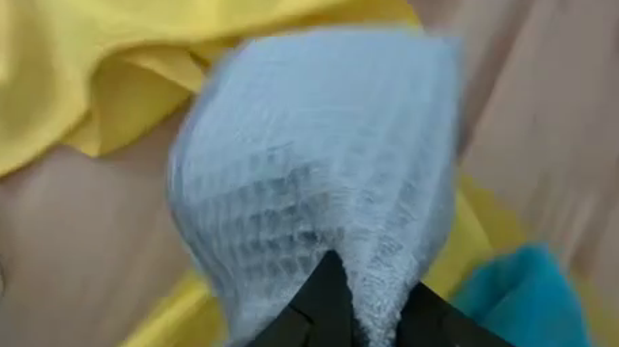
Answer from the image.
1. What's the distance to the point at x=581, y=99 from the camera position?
Around 26.4 centimetres.
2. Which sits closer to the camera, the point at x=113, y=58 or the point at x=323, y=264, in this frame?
The point at x=323, y=264.
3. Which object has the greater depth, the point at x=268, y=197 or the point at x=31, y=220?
The point at x=31, y=220.
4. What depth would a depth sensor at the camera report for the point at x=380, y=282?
Around 8.4 centimetres.
